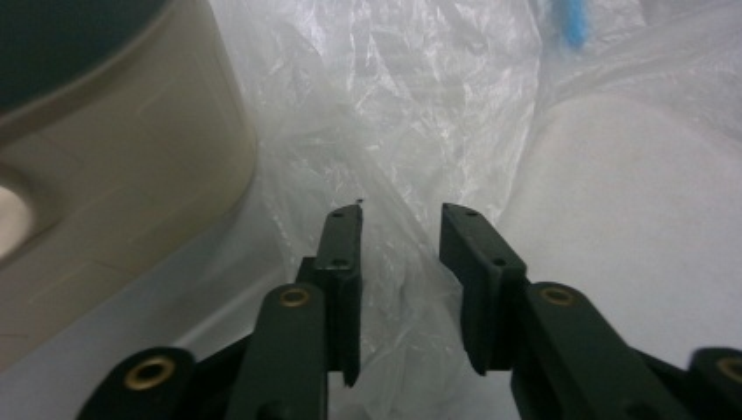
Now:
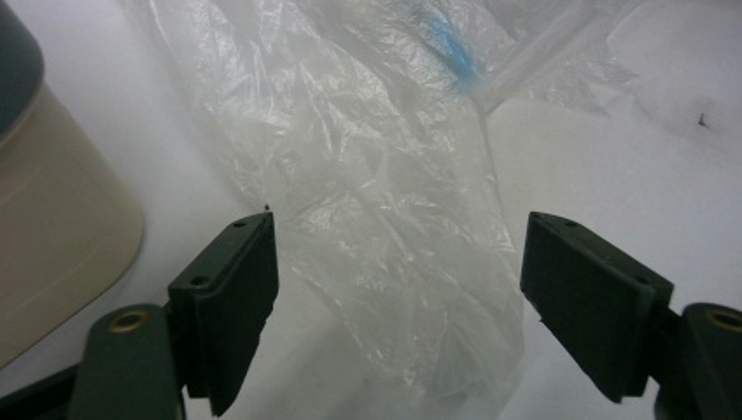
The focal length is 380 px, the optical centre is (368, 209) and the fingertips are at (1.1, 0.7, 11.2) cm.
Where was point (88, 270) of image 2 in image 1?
[207, 199]
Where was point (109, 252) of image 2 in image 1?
[231, 178]
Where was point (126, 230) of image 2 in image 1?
[245, 156]
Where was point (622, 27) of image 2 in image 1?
out of view
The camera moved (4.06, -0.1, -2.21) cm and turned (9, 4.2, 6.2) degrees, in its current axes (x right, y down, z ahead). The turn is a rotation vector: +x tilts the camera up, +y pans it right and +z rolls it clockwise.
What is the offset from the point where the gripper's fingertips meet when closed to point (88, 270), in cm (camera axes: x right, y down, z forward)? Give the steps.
Same point in image 1: (207, 199)
Lens distortion: small
With the camera's turn undone = (207, 199) rotated by (-9, -4.2, -6.2) degrees = (174, 280)
Shift in x = 174 - 88 = 86 px
Pixels from centre = 174 - 368 = -194 px
Depth = (focal length * move right - pixels from centre * move ahead) / shift = (380 * 4.06 - (-194) * (-2.21)) / 86 = (1542.8 - 428.74) / 86 = 1114.06 / 86 = 13.0 cm
Right of the camera = (x - centre x) * depth / focal length = (88 - 368) * 13.0 / 380 = -9.6 cm
Down from the camera = (y - centre y) * depth / focal length = (270 - 209) * 13.0 / 380 = 2.1 cm
Offset = (right, down, depth) - fingertips = (-9.6, 2.1, 13.0) - (1.1, 0.7, 11.2) = (-10.7, 1.4, 1.8) cm
Between the fingers? no
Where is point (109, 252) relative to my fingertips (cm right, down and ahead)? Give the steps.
Same point in image 1: (231, 178)
Lens distortion: small
With the camera's turn undone = (231, 178) rotated by (-9, -4.2, -6.2) degrees = (199, 255)
Shift in x = 199 - 109 = 90 px
Pixels from centre = 199 - 368 = -169 px
Depth = (focal length * move right - pixels from centre * move ahead) / shift = (380 * 4.06 - (-169) * (-2.21)) / 90 = (1542.8 - 373.49) / 90 = 1169.31 / 90 = 13.0 cm
Right of the camera = (x - centre x) * depth / focal length = (109 - 368) * 13.0 / 380 = -8.9 cm
Down from the camera = (y - centre y) * depth / focal length = (252 - 209) * 13.0 / 380 = 1.5 cm
Offset = (right, down, depth) - fingertips = (-8.9, 1.5, 13.0) - (1.1, 0.7, 11.2) = (-10.0, 0.8, 1.8) cm
Between the fingers? no
